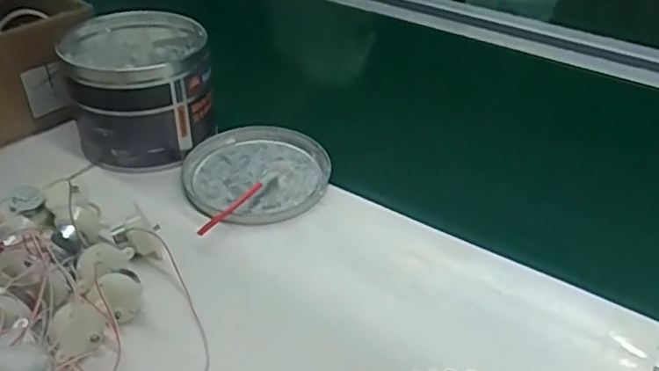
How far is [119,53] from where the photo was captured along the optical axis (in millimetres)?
576

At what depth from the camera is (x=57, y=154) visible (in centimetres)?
54.5

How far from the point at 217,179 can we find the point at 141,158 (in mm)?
70

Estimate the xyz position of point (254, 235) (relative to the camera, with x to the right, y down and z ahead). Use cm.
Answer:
(-6.1, 4.0, 46.1)

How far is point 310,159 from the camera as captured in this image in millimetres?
537

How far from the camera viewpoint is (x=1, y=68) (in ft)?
1.644

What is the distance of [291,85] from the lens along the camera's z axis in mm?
1895

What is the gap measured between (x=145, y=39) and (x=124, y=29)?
0.069 feet

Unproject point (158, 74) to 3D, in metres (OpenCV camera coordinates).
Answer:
(-0.141, -0.092, 0.472)

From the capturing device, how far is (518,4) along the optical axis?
1086 millimetres

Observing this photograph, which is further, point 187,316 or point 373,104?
point 373,104

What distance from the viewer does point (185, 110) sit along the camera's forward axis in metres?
0.508

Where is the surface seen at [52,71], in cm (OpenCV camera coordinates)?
(-26.3, -10.8, 54.3)

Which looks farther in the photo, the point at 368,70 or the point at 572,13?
the point at 368,70

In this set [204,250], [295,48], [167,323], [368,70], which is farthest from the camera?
[368,70]

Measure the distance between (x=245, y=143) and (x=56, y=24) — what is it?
20.2cm

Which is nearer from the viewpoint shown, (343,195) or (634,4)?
(343,195)

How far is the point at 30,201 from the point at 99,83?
107mm

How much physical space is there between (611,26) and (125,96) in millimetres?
1008

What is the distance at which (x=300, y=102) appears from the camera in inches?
77.60

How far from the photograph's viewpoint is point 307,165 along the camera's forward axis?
1.748ft

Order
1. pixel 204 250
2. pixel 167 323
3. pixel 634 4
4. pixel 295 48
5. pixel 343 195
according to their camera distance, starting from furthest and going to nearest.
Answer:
pixel 295 48 → pixel 634 4 → pixel 343 195 → pixel 204 250 → pixel 167 323

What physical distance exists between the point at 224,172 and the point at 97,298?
0.603ft
